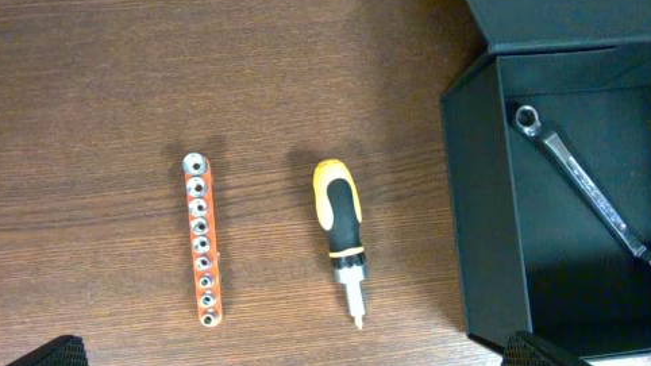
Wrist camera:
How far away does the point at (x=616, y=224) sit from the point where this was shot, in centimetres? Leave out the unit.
33.4

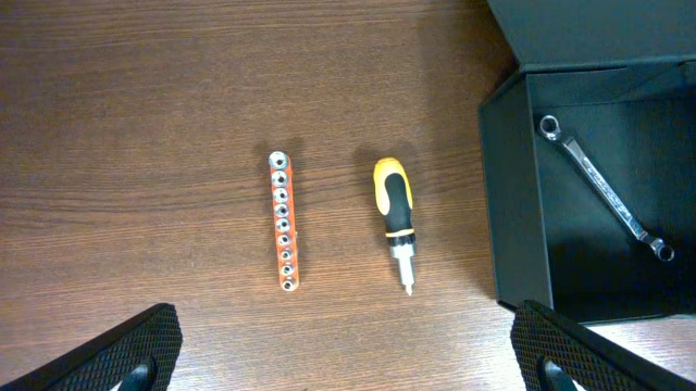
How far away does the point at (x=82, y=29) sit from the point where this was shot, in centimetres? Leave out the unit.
33.2

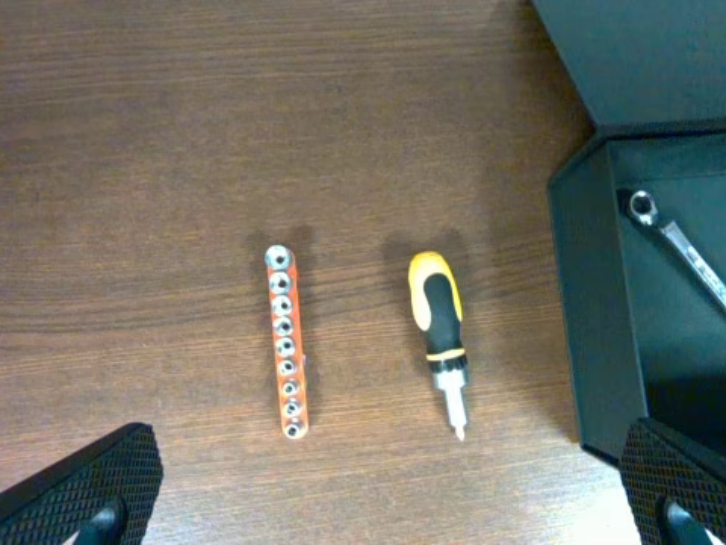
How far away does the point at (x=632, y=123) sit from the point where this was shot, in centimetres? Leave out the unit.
25.5

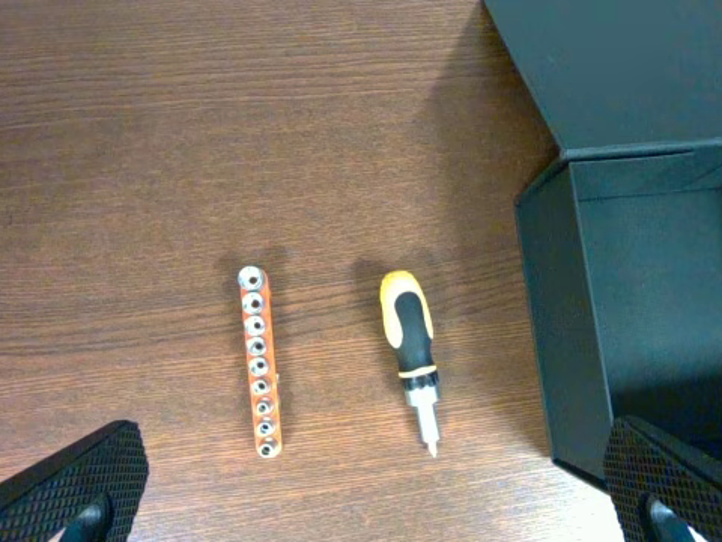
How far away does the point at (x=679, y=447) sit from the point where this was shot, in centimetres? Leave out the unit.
7.5

